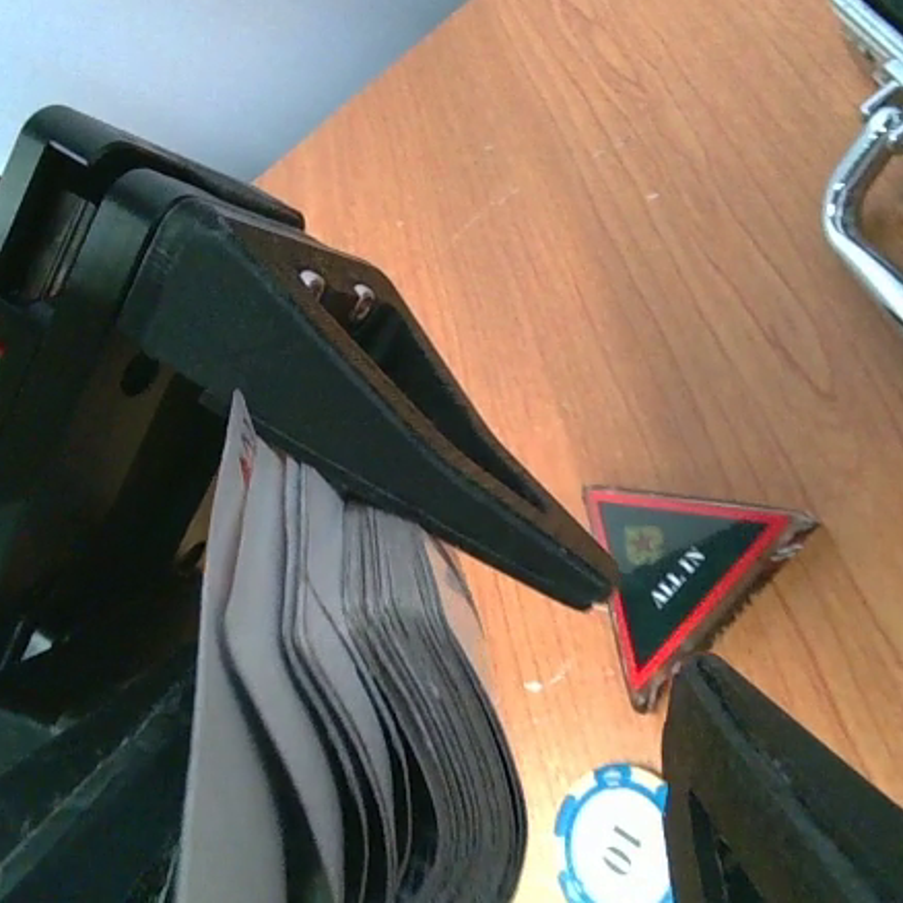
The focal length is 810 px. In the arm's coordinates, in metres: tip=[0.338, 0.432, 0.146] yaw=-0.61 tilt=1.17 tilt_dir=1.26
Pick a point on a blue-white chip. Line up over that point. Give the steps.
Blue-white chip: pixel (625, 852)
Spot straight below the gripper: (461, 679)
Error right in the image ≈ -0.044 m (measured parallel to the ground, though from here the point appears right of the landing spot)
Error up in the image ≈ -0.007 m
Image right, in the arm's axes = (cos(yaw), sin(yaw)) = (cos(-0.61), sin(-0.61)) = (0.820, -0.573)
Image up, in the arm's axes = (-sin(yaw), cos(yaw)) = (0.573, 0.820)
Move = error right × image right + error up × image up = -0.044 × (0.820, -0.573) + (-0.007) × (0.573, 0.820) = (-0.040, 0.019) m
New position = tip + move = (0.338, 0.432) + (-0.040, 0.019) = (0.298, 0.451) m
Length of the move = √((-0.040)² + 0.019²) = 0.044 m
Lined up before the move (within 0.02 m)? 0.044 ≥ 0.02, so no
